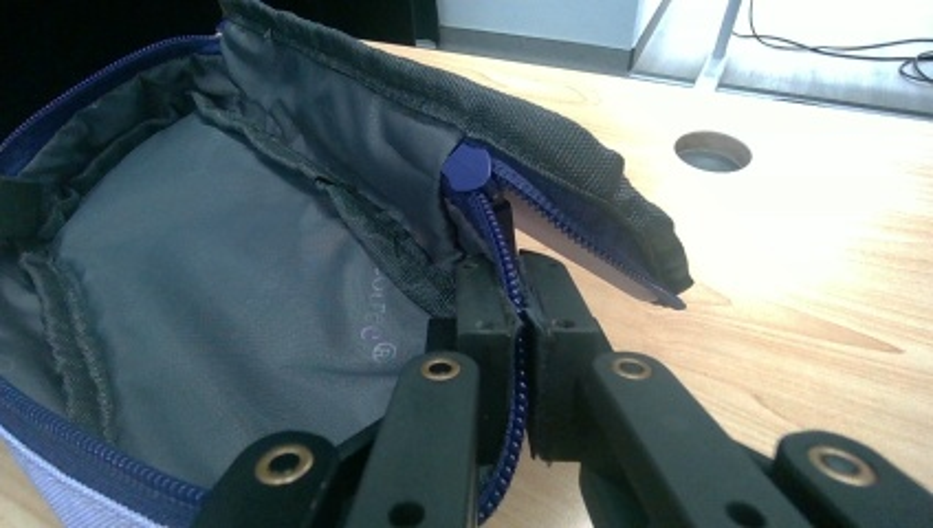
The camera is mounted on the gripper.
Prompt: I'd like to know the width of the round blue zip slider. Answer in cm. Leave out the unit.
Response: 1.2

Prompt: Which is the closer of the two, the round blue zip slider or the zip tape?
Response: zip tape

